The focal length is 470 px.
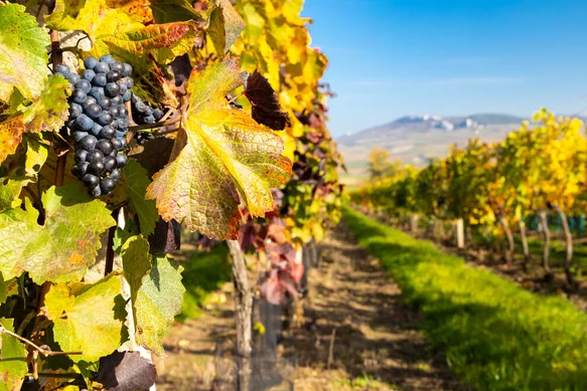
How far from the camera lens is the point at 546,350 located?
5682mm

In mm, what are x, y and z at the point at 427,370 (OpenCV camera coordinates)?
(1643, 2150, 5769)

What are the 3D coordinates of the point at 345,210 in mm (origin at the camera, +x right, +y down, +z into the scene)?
(4768, 1376, 42837)

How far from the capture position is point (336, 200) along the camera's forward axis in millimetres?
7886

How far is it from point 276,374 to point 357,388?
267 centimetres

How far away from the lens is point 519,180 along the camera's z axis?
11.9 metres

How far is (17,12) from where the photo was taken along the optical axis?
0.60 m

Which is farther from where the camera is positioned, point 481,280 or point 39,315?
point 481,280

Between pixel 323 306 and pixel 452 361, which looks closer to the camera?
pixel 452 361

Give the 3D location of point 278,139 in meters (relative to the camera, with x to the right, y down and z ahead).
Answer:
(-0.02, -0.08, 0.70)

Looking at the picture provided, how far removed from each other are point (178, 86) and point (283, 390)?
7.54 ft

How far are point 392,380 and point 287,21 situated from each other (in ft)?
14.7

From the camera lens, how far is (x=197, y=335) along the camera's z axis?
6968 millimetres

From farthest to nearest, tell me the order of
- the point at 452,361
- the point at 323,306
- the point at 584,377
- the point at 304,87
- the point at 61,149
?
the point at 323,306 → the point at 452,361 → the point at 584,377 → the point at 304,87 → the point at 61,149

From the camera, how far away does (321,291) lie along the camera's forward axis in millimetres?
9982

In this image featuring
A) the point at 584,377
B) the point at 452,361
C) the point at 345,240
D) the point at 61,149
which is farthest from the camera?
the point at 345,240

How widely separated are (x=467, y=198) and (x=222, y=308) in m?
9.13

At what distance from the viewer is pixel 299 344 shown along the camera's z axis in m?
6.51

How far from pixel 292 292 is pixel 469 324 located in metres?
3.93

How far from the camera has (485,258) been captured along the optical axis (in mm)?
15030

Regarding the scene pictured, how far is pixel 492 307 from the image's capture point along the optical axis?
298 inches

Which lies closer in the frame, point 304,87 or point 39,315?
point 39,315

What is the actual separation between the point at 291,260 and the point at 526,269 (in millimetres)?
9516
